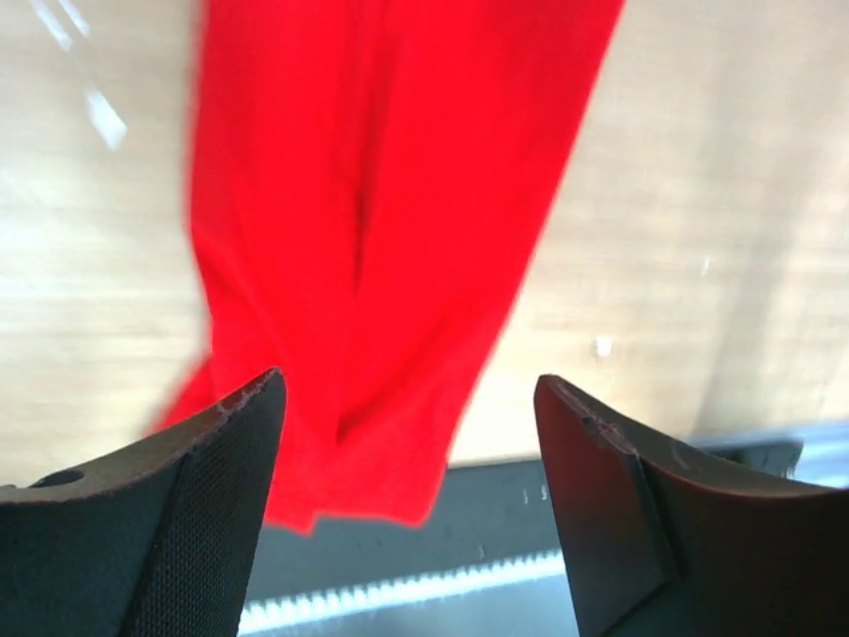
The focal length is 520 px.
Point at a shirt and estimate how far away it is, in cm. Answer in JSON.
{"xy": [385, 226], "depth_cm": 30.8}
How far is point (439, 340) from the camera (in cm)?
34.7
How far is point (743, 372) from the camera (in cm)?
46.2
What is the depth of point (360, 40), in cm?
26.8
